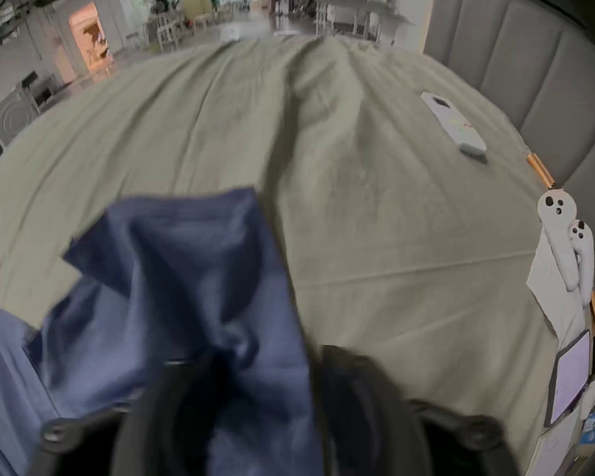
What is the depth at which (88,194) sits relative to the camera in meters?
0.144

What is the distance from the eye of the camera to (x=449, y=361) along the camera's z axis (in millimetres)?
96

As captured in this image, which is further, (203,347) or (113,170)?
(113,170)

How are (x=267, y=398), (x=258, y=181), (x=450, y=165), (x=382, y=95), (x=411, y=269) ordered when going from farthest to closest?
1. (x=382, y=95)
2. (x=450, y=165)
3. (x=258, y=181)
4. (x=411, y=269)
5. (x=267, y=398)

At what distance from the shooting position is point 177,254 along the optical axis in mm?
113

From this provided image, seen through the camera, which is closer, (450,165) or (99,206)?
(99,206)

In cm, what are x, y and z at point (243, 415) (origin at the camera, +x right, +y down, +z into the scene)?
(-2.4, 8.7, 8.4)

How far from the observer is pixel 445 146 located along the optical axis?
0.192 metres

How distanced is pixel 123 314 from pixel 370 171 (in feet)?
0.643

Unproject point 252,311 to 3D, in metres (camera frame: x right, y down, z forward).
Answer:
(-0.023, 0.038, 0.110)

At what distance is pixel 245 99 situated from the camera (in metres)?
0.214

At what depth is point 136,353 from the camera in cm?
8.1

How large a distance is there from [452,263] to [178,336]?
6.77 inches

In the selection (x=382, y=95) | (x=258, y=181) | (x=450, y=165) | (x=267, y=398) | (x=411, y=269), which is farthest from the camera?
(x=382, y=95)

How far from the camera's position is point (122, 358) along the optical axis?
81mm

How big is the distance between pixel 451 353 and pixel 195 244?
16.2 cm

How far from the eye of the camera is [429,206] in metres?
0.149

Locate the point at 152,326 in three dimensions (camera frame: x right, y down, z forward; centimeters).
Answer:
(-7.3, 4.4, 9.0)

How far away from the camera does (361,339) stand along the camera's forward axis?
4.03 inches

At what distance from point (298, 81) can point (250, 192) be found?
0.669ft

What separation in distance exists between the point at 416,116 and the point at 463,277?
7.65 inches

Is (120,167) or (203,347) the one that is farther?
(120,167)

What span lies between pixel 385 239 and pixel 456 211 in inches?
3.08
